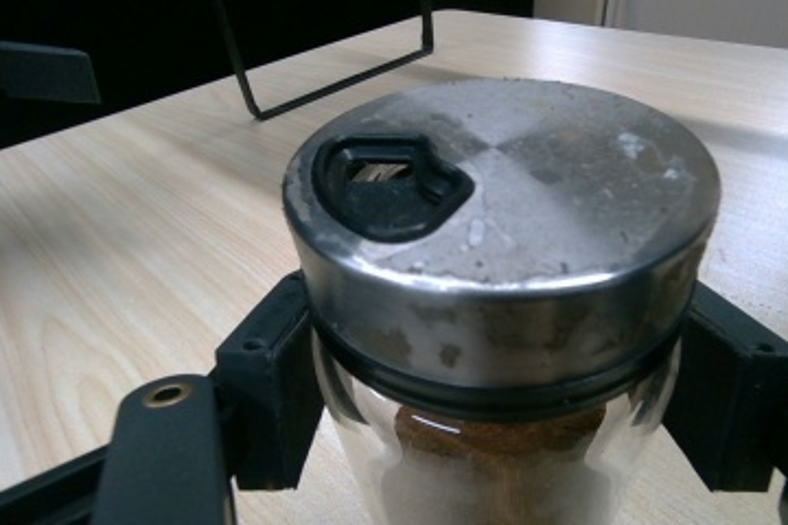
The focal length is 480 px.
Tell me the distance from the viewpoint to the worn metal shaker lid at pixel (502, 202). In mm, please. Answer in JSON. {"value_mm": 44}
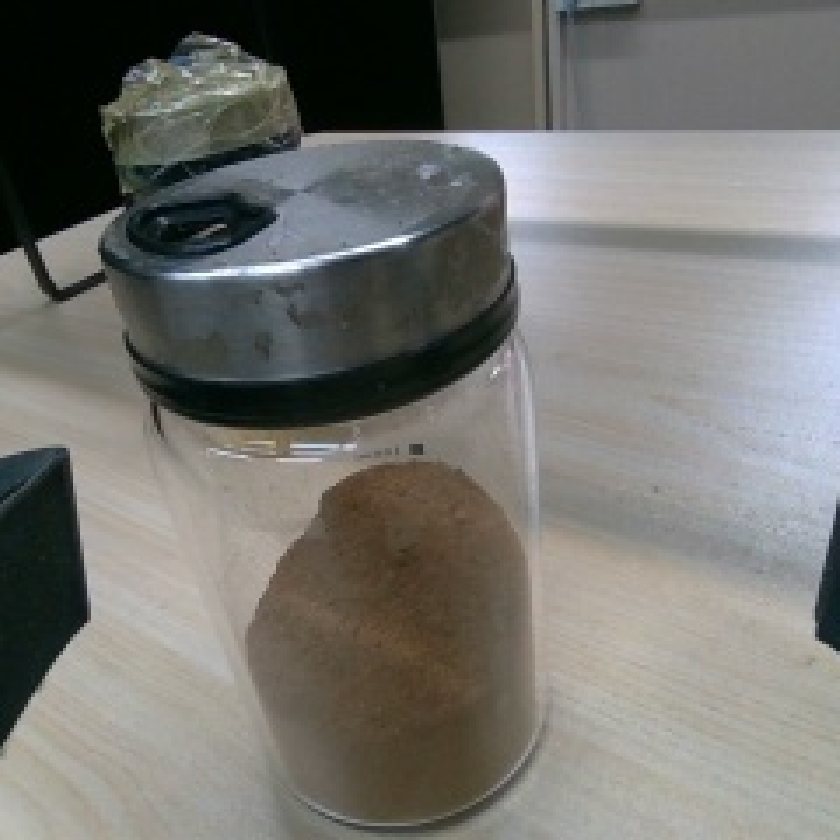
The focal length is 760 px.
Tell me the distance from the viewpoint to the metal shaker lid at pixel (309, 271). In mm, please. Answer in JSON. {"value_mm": 82}
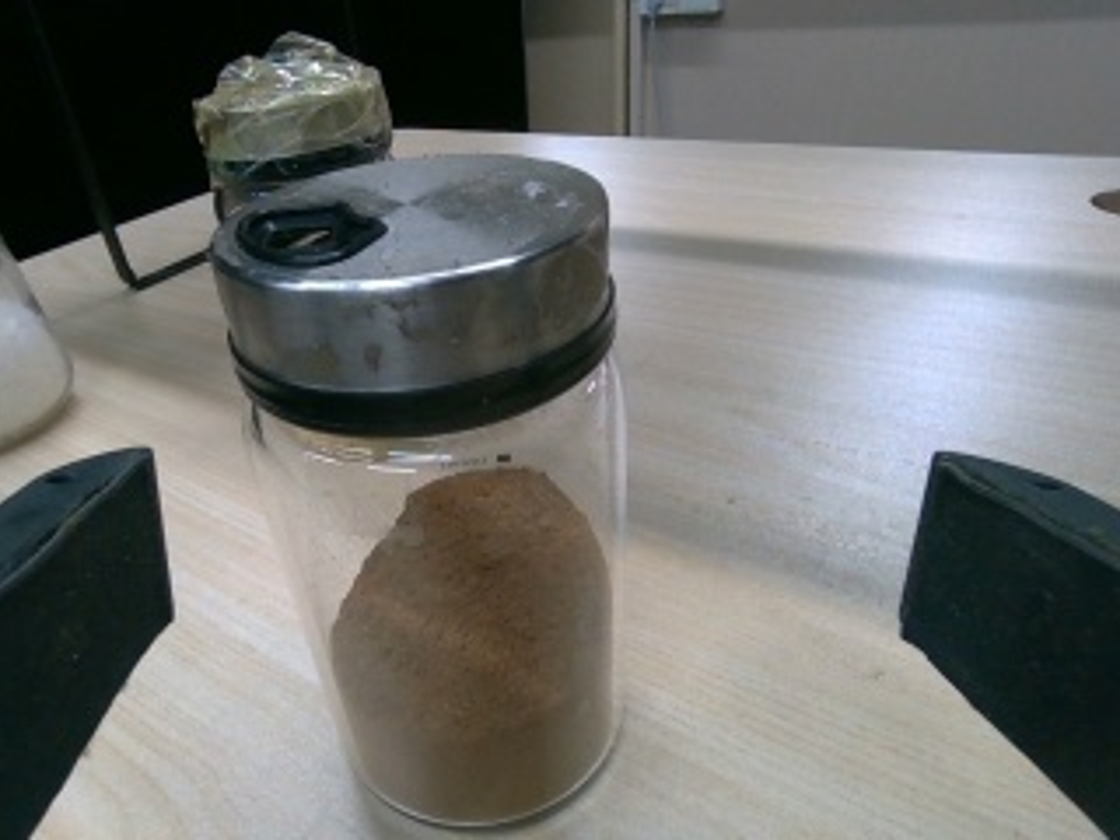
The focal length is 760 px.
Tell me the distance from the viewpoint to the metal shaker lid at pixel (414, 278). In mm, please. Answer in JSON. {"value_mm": 84}
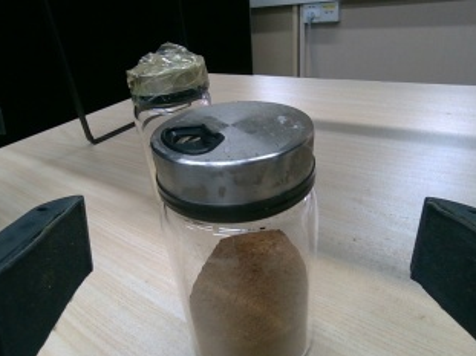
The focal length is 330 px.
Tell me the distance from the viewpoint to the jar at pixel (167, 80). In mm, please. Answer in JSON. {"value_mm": 215}
